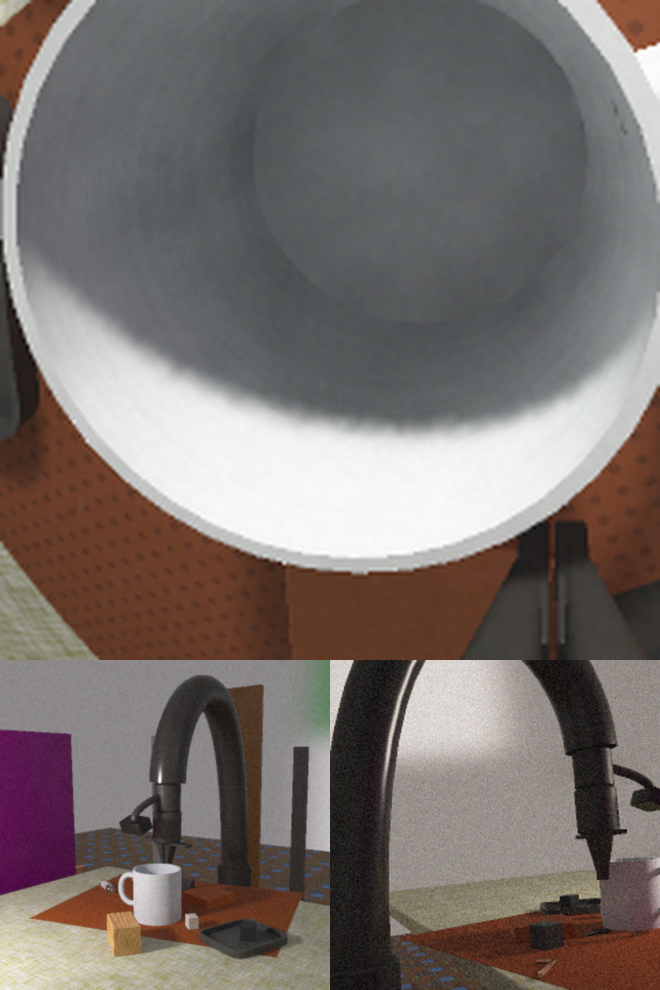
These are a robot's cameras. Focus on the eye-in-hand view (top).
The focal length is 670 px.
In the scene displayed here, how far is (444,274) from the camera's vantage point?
0.553ft

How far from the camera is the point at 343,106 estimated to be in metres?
0.16

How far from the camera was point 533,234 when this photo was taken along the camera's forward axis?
158 mm

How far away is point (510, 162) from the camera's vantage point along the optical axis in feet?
0.50

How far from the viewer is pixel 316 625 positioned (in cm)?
20.9

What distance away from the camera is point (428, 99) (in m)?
0.15

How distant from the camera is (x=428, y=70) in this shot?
5.92 inches
